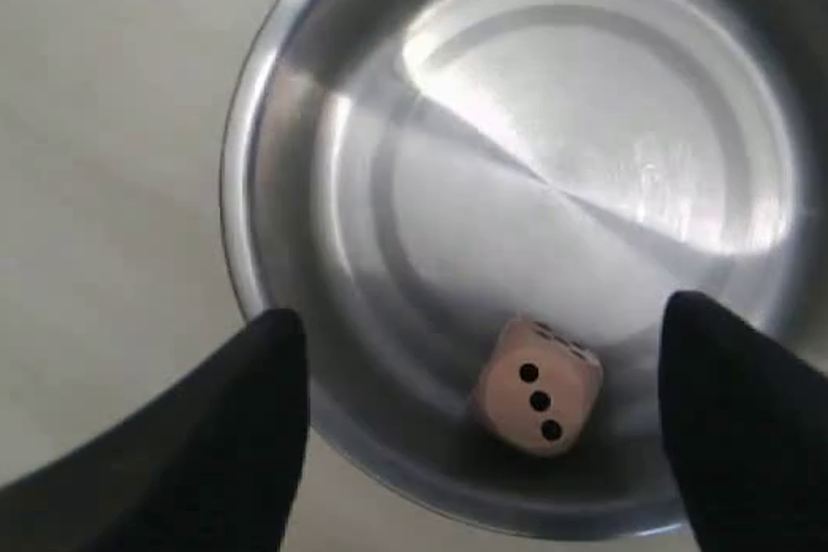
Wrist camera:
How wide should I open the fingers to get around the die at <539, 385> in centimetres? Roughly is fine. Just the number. 3
